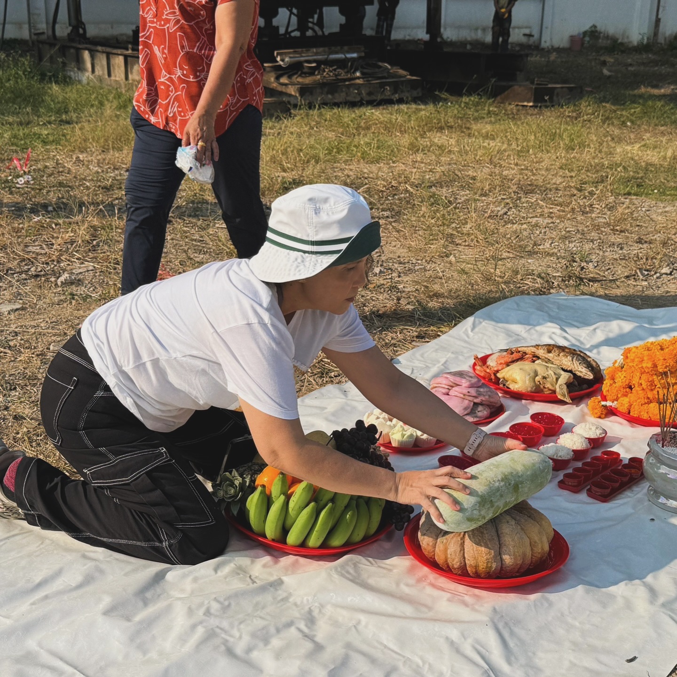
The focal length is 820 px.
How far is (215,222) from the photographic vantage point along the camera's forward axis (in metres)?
6.25

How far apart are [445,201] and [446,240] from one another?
989mm

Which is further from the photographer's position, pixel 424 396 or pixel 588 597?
pixel 424 396

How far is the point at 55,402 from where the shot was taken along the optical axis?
2.44m

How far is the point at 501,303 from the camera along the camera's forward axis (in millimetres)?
4418

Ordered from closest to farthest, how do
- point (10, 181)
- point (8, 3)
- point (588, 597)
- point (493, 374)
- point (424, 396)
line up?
1. point (588, 597)
2. point (424, 396)
3. point (493, 374)
4. point (10, 181)
5. point (8, 3)

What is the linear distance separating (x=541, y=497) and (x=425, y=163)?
5.87 meters

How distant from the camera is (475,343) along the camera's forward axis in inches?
158

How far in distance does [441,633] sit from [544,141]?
7.58 meters

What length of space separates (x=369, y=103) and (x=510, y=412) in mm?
9109

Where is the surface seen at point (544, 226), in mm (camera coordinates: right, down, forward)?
(1563, -852, 6230)

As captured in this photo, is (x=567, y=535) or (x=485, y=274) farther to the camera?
(x=485, y=274)

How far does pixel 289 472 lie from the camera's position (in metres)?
2.17

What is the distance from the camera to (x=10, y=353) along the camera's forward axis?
4.01 metres

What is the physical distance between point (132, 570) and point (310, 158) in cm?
614

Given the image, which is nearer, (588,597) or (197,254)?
(588,597)

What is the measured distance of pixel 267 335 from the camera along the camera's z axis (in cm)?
207

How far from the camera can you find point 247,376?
2.08 metres

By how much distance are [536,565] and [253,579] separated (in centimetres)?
79

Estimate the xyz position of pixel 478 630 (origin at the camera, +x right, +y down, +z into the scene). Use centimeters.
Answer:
(35, 74, 207)

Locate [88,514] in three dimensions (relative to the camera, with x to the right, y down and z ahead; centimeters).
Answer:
(-74, 52, 244)

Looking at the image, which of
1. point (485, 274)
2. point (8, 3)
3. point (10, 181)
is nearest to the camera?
point (485, 274)

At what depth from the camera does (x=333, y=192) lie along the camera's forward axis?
2.02m
